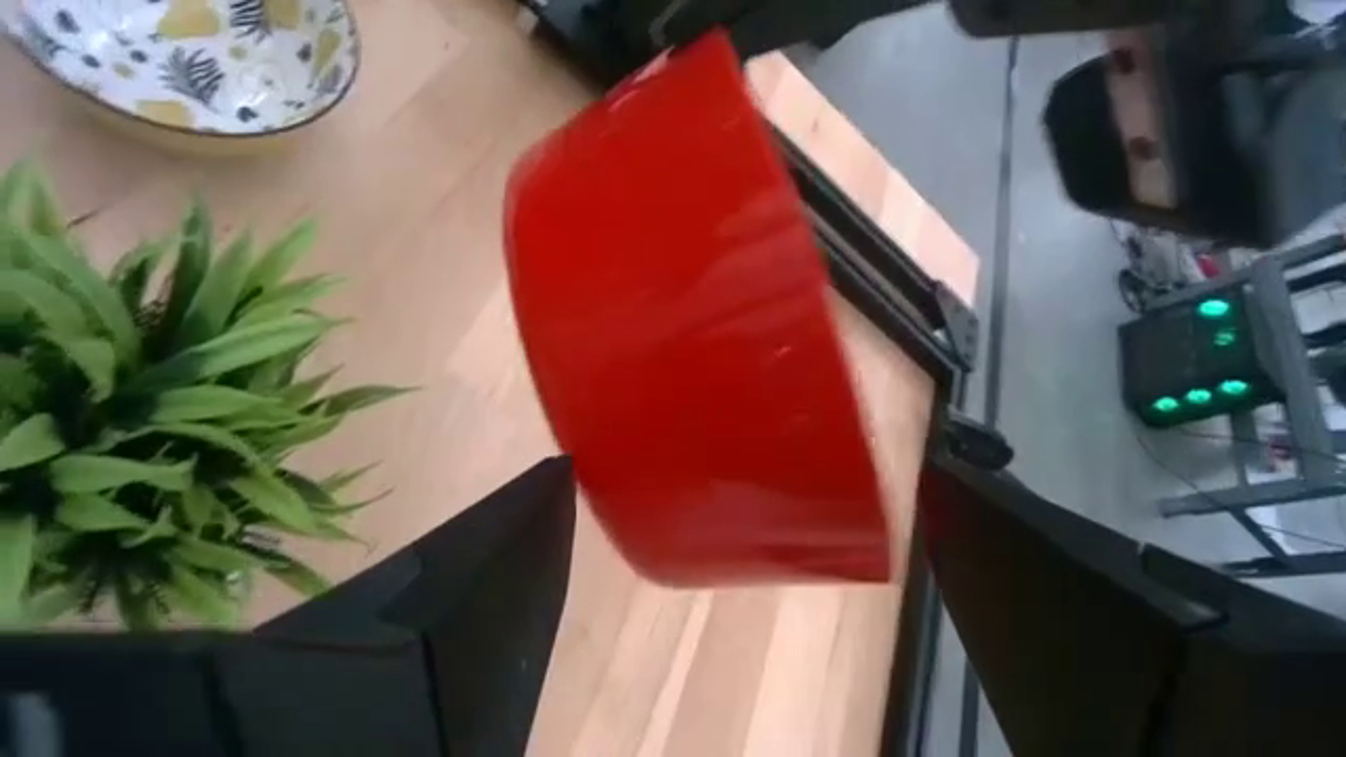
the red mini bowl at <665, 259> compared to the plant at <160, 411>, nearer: red mini bowl
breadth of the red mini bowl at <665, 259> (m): 0.04
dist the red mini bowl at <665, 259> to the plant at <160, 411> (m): 0.13
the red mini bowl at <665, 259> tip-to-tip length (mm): 84
